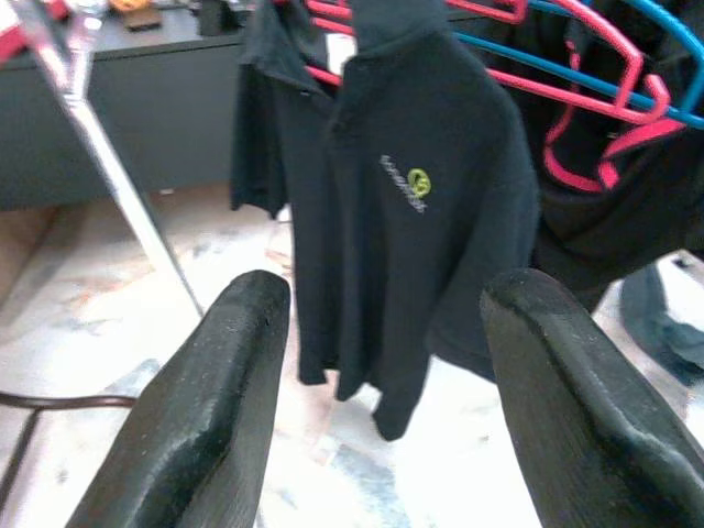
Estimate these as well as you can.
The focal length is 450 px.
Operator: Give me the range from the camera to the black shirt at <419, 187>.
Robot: The black shirt at <419, 187> sits about 0.378 m away.
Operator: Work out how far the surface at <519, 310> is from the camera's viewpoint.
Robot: About 0.080 m from the camera.
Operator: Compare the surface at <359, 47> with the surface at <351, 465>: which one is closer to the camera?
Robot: Going with the surface at <359, 47>.
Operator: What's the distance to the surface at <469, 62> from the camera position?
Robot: The surface at <469, 62> sits about 0.277 m away.
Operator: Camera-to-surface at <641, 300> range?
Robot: 0.945 m from the camera.
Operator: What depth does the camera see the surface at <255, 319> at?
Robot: 0.074 m from the camera.
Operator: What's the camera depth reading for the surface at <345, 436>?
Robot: Approximately 0.805 m.
